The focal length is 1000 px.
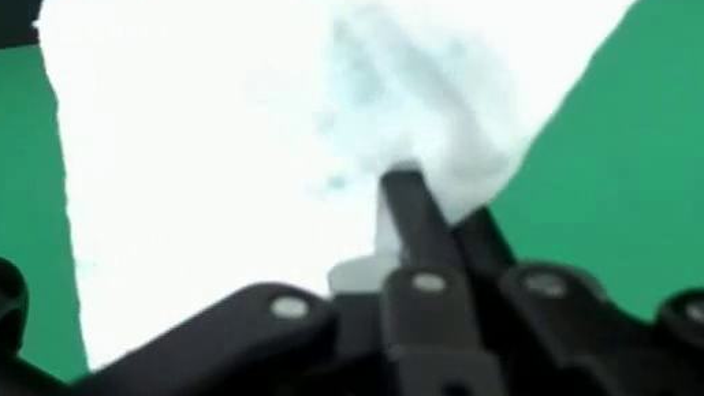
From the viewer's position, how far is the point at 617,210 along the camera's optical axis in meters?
0.547

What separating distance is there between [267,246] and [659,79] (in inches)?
16.52

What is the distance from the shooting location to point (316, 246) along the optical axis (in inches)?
6.84

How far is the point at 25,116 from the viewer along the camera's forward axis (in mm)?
577

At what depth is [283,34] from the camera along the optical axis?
0.171m

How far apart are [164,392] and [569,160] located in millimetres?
478

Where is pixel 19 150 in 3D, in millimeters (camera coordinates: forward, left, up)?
(586, 200, 28)

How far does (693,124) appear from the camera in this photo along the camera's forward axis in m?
0.555

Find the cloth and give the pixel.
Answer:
(220,40)

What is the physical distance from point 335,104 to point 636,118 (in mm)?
419

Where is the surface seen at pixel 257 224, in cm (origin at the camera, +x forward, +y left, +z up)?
(17.7, 1.7, -0.5)

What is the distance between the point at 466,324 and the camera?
12.1cm

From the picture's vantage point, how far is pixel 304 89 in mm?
171

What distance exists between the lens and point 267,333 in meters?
0.115
